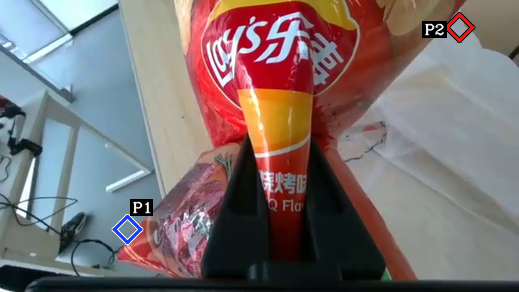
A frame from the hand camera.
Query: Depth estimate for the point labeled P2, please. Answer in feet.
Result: 1.0
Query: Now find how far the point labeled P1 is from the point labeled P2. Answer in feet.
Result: 5.0
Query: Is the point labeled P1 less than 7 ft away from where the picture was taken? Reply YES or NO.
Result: YES
